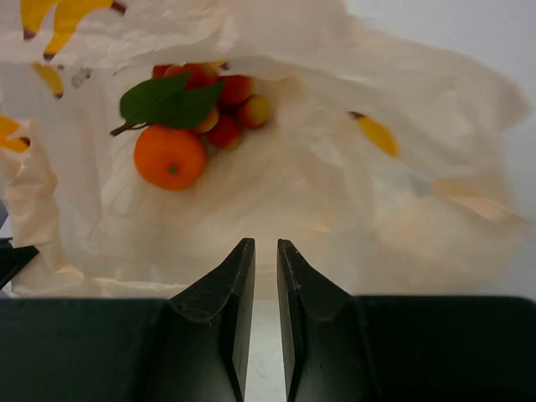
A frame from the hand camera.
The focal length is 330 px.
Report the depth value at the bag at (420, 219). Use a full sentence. The camera sees the bag at (420, 219) at a depth of 0.297 m.
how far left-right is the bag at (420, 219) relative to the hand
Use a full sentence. For the fingers to line up with the bag at (420, 219), the hand should shift 0.139 m right.
